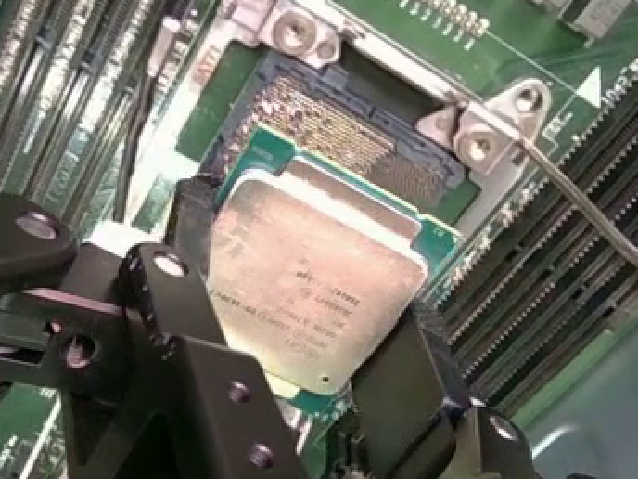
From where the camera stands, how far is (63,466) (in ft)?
0.676

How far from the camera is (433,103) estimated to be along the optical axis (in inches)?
6.40

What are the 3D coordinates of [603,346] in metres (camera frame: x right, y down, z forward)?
(0.073, 0.028, 0.194)

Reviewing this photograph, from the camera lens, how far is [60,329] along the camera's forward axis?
101 millimetres

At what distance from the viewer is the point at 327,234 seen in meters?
0.143

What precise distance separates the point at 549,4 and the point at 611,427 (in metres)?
0.102

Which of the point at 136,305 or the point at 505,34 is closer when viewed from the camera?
the point at 136,305

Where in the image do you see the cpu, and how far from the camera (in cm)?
(310, 279), 14.5 cm

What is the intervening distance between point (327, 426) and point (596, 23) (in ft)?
0.397

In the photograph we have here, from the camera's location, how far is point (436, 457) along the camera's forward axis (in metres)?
0.126

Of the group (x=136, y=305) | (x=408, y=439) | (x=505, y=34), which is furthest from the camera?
(x=505, y=34)

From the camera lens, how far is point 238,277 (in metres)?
0.144

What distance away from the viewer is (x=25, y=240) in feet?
0.330

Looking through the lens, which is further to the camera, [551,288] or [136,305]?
[551,288]

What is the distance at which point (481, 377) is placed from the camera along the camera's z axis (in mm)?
197

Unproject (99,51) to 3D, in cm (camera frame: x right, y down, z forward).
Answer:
(-4.6, -3.9, 15.3)

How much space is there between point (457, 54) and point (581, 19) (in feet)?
0.078

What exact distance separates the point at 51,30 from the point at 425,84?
77mm
